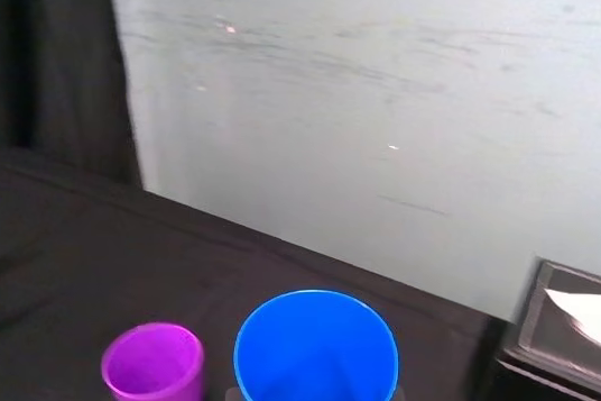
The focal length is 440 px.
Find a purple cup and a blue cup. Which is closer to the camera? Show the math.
Purple cup: at (153, 363), depth ≈ 32.6 cm
Blue cup: at (315, 354), depth ≈ 18.3 cm
Comparison: 18.3 < 32.6
Answer: blue cup
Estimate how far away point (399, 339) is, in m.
0.420
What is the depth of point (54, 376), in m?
0.381
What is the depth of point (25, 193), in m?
0.649
